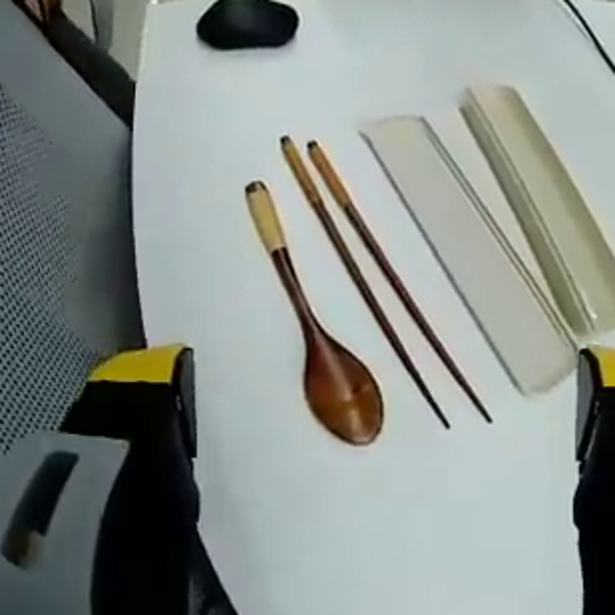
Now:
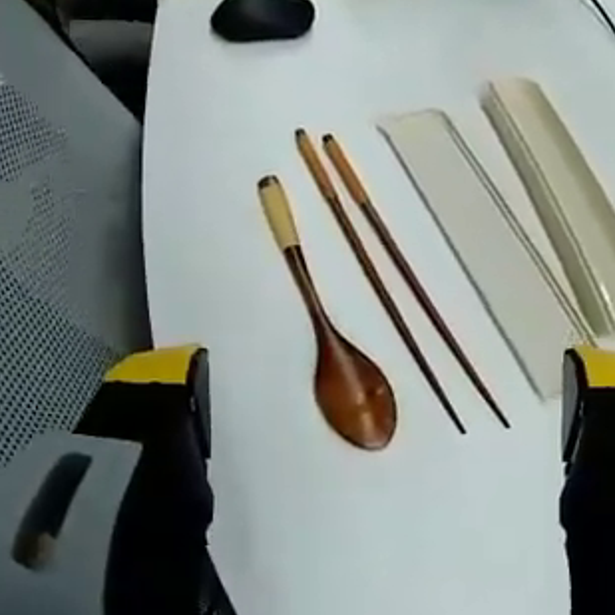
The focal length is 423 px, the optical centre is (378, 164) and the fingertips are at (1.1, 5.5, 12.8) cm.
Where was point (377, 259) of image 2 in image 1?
[361, 261]
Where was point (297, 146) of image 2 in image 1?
[283, 152]
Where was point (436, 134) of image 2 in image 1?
[417, 139]
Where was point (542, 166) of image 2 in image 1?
[519, 169]
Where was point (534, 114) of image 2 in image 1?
[512, 119]
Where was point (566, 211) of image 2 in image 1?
[543, 214]
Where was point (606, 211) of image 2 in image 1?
[582, 213]
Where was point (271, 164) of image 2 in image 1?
[258, 169]
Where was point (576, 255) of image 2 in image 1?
[552, 255]
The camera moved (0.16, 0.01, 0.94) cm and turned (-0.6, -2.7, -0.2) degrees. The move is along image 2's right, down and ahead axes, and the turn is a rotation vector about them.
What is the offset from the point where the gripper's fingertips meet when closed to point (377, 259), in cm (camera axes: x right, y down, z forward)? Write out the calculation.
In image 1: (361, 261)
Lens distortion: small
With the camera's turn undone = (361, 261) rotated by (0.6, 2.7, 0.2) degrees = (381, 256)
Parallax in x = 381 - 377 = 4 px, too small to triangulate
Depth by eye ≈ 25.7 cm
Right of the camera = (x - centre x) · depth / focal length = (377 - 378) · 25.7 / 423 = -0.1 cm
Down from the camera = (y - centre y) · depth / focal length = (259 - 164) · 25.7 / 423 = 5.8 cm
From the fingertips = (right, down, depth) - fingertips = (-0.1, 5.8, 25.7) - (1.1, 5.5, 12.8) = (-1.2, 0.3, 12.9) cm
Between the fingers? no
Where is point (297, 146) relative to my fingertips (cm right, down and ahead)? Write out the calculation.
In image 1: (283, 152)
Lens distortion: small
With the camera's turn undone = (283, 152) rotated by (0.6, 2.7, 0.2) degrees = (304, 147)
Parallax in x = 304 - 297 = 7 px, too small to triangulate
Depth by eye ≈ 29.9 cm
Right of the camera = (x - centre x) · depth / focal length = (297 - 378) · 29.9 / 423 = -5.7 cm
Down from the camera = (y - centre y) · depth / focal length = (146 - 164) · 29.9 / 423 = -1.3 cm
From the fingertips = (right, down, depth) - fingertips = (-5.7, -1.3, 29.9) - (1.1, 5.5, 12.8) = (-6.8, -6.8, 17.1) cm
Between the fingers? no
